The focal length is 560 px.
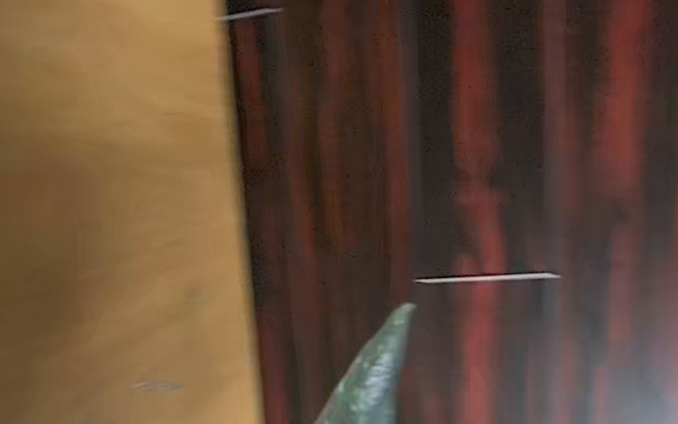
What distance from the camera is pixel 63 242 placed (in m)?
0.23

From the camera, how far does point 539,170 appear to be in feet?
1.65

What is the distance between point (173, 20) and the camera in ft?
1.28

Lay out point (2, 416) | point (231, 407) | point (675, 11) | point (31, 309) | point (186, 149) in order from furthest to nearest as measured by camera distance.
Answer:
point (675, 11)
point (231, 407)
point (186, 149)
point (31, 309)
point (2, 416)

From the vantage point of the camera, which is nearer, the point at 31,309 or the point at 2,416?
the point at 2,416

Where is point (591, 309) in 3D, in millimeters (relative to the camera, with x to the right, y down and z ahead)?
(214, 82, 501)

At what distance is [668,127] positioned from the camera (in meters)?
0.49

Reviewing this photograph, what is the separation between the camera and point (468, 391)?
0.52 metres

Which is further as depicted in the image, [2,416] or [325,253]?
[325,253]

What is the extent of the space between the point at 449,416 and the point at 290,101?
31.1cm

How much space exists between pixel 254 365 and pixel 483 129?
284mm

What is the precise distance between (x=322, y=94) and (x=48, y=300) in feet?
1.14

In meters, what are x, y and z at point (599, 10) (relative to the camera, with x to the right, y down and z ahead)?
(0.198, -0.141, 0.491)

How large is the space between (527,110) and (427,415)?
0.27 metres

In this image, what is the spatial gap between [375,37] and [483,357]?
0.921ft

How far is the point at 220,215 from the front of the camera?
17.75 inches

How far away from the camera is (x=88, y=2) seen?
278mm

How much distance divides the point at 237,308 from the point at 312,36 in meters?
0.23

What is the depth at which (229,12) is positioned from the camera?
523 mm

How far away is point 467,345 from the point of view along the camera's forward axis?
1.699 feet

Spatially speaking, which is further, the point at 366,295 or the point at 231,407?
the point at 366,295

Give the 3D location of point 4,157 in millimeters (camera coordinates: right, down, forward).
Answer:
(-125, -19, 204)

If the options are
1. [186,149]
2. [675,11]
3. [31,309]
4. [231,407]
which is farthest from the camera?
[675,11]
